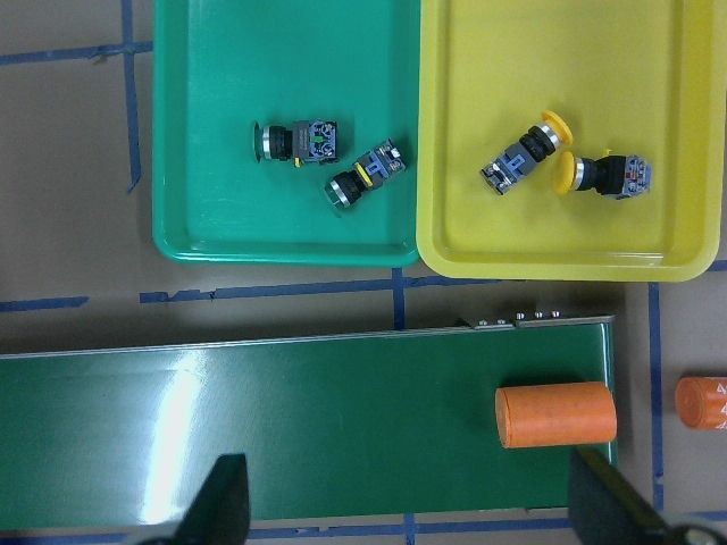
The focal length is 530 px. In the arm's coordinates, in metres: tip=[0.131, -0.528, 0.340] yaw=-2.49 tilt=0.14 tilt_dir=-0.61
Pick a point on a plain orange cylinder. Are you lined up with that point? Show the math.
Plain orange cylinder: pixel (549, 414)
Where the gripper would land: (396, 349)
Gap right in the picture ≈ 0.117 m
Gap up in the picture ≈ -0.051 m
Picture right, in the arm's axes = (cos(yaw), sin(yaw)) = (cos(-2.49), sin(-2.49)) = (-0.795, -0.606)
Picture up, in the arm's axes = (-sin(yaw), cos(yaw)) = (0.606, -0.795)
Move = gap right · picture right + gap up · picture up = 0.117 · (-0.795, -0.606) + (-0.051) · (0.606, -0.795) = (-0.124, -0.030) m
Goal = tip + move = (0.131, -0.528) + (-0.124, -0.030) = (0.007, -0.558) m
Length of the move = √((-0.124)² + (-0.030)²) = 0.128 m
Lined up (within 0.02 m)? 0.128 ≥ 0.02, so no
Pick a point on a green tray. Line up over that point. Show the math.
Green tray: pixel (239, 63)
Where the gripper would land: (396, 349)
Gap right in the picture ≈ -0.141 m
Gap up in the picture ≈ 0.262 m
Picture right, in the arm's axes = (cos(yaw), sin(yaw)) = (cos(-2.49), sin(-2.49)) = (-0.795, -0.606)
Picture up, in the arm's axes = (-sin(yaw), cos(yaw)) = (0.606, -0.795)
Move = gap right · picture right + gap up · picture up = -0.141 · (-0.795, -0.606) + 0.262 · (0.606, -0.795) = (0.271, -0.123) m
Goal = tip + move = (0.131, -0.528) + (0.271, -0.123) = (0.402, -0.651) m
Length of the move = √(0.271² + (-0.123)²) = 0.298 m
Lined up already (within 0.02 m)? 0.298 ≥ 0.02, so no
